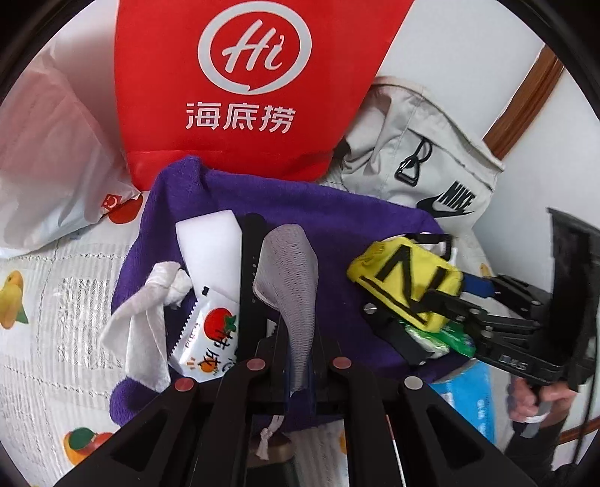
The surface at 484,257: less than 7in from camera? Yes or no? No.
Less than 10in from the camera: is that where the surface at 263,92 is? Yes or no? Yes.
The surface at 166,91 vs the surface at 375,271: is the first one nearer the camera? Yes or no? Yes.
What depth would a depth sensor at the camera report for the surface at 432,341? 7.4in.
